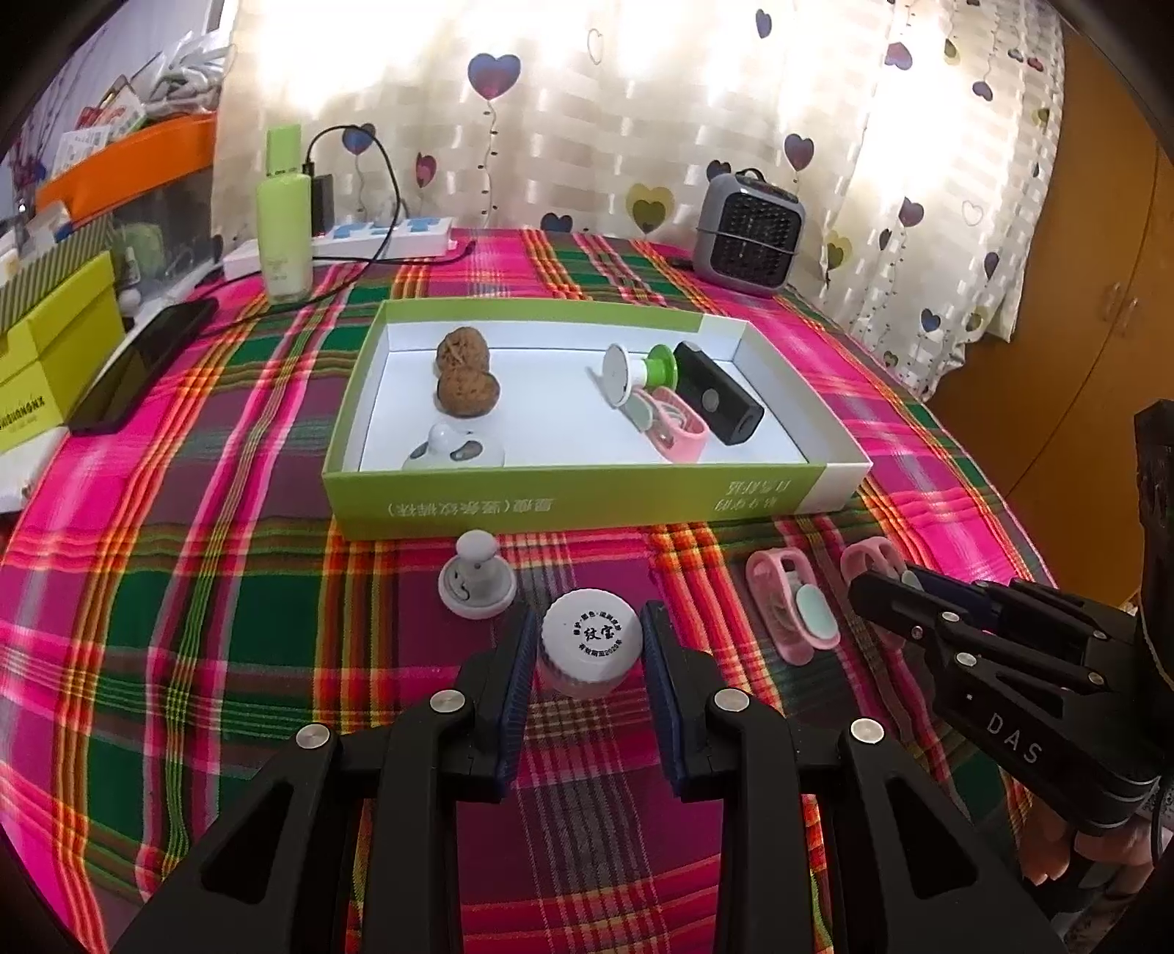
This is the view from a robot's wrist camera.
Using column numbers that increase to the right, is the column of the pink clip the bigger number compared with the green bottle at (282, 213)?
Yes
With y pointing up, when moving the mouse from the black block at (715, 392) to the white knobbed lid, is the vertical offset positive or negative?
Negative
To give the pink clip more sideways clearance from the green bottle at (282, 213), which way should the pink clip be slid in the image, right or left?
Right
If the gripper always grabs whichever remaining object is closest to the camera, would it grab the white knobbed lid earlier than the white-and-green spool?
Yes
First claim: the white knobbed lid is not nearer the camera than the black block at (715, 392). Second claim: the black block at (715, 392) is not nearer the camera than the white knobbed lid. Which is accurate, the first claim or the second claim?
The second claim
